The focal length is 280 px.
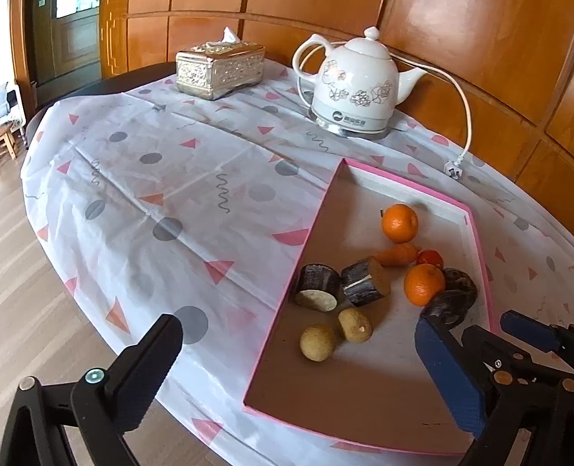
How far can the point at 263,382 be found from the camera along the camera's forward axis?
17.1 centimetres

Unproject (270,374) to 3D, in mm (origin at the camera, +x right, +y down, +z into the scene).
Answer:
(-12, 98, 176)

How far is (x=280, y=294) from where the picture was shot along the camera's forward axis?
0.735 feet

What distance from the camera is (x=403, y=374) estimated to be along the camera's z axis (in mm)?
184

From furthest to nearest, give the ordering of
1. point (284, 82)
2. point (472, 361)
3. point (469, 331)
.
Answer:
point (284, 82)
point (469, 331)
point (472, 361)

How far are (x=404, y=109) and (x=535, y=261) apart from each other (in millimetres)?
397

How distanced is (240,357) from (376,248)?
0.169 m

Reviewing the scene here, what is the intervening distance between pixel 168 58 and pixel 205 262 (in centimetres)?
97.5

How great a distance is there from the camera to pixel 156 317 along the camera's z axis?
198 mm

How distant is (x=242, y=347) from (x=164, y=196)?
186mm

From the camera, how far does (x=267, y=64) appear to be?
61.2 centimetres

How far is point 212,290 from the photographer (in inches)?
8.55

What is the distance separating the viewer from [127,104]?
45.2 cm

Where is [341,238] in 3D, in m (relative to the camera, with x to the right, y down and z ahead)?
(0.054, 0.005, 0.275)

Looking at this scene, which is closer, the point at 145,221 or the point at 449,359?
the point at 449,359

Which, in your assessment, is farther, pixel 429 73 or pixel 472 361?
pixel 429 73

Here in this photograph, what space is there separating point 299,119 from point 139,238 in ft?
1.126

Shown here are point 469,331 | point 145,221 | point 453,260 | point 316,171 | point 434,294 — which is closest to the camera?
point 469,331

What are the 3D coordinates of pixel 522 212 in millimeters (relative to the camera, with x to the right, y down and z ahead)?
(448, -41, 392)

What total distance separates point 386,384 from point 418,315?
0.075m

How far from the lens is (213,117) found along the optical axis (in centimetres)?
43.6

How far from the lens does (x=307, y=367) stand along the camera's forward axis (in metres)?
0.183

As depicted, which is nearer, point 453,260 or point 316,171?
point 453,260
